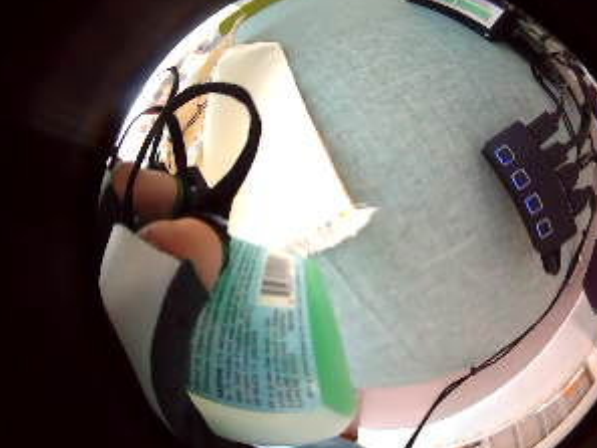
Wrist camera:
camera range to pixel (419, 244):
9 cm
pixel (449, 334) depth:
8 cm
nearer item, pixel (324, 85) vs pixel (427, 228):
pixel (427, 228)
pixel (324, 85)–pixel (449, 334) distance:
26 cm
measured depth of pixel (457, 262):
8 cm
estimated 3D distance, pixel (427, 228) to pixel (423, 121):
8 cm
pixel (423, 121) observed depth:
8 cm
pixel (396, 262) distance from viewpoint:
10 cm
